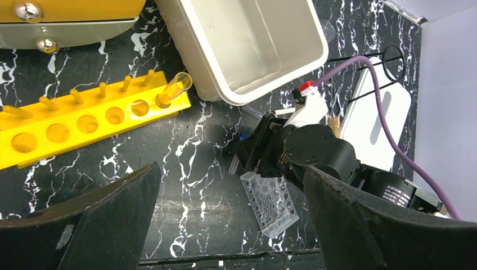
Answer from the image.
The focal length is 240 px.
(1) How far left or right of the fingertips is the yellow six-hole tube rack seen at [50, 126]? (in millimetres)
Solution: About 205 millimetres to the left, I think.
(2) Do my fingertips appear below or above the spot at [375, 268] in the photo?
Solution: In the photo, the fingertips are above the spot at [375, 268].
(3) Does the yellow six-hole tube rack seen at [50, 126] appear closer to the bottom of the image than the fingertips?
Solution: No.
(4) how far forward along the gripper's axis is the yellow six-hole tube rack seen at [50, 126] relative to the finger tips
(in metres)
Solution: That'd be 0.101 metres.
